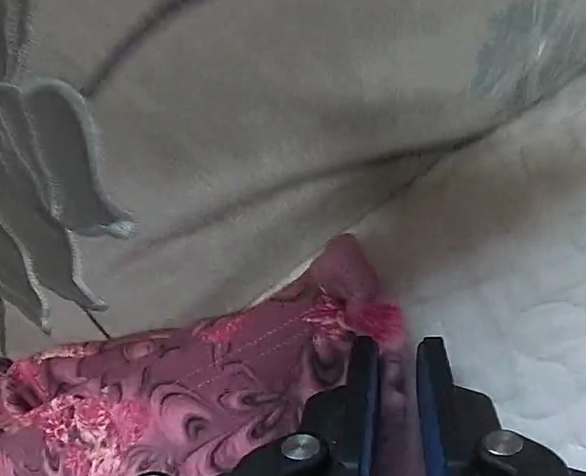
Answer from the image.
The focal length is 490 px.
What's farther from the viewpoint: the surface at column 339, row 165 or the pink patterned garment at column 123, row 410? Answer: The pink patterned garment at column 123, row 410
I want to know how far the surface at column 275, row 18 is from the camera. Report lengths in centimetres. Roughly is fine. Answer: About 12 cm
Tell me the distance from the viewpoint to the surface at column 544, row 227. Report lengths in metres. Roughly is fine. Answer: About 0.12 m
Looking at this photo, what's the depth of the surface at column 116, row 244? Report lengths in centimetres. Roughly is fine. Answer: About 17 cm
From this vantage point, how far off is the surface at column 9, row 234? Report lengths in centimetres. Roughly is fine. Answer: About 19 cm
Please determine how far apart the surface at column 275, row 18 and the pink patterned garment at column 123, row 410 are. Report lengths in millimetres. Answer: About 152 mm
